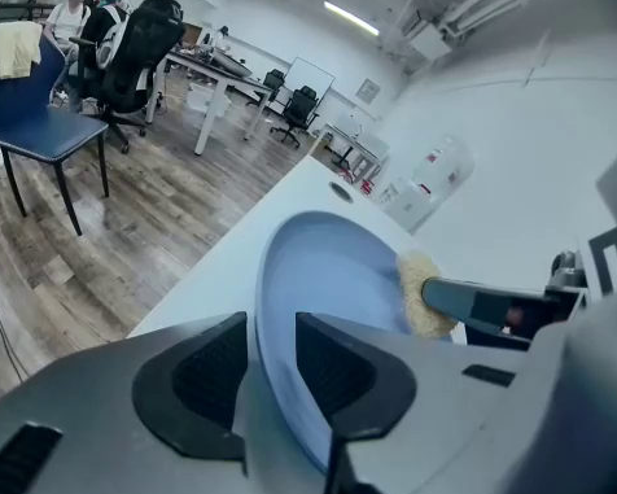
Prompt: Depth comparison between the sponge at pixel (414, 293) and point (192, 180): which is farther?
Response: point (192, 180)

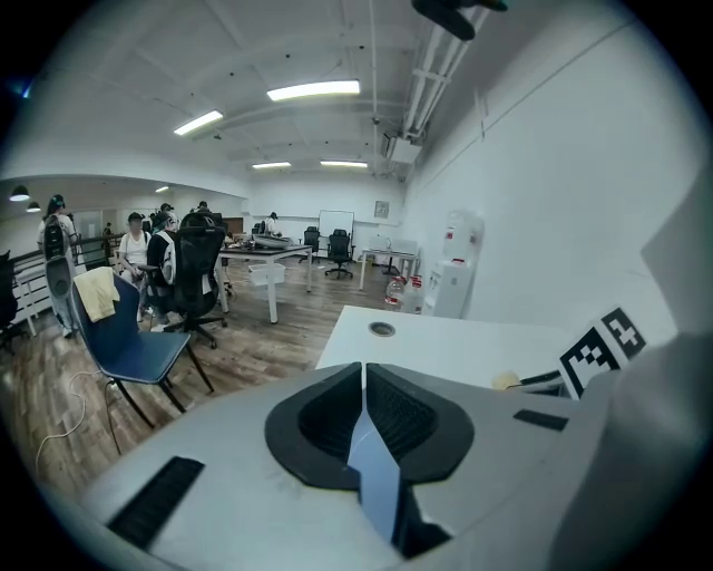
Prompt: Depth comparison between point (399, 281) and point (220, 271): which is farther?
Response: point (399, 281)

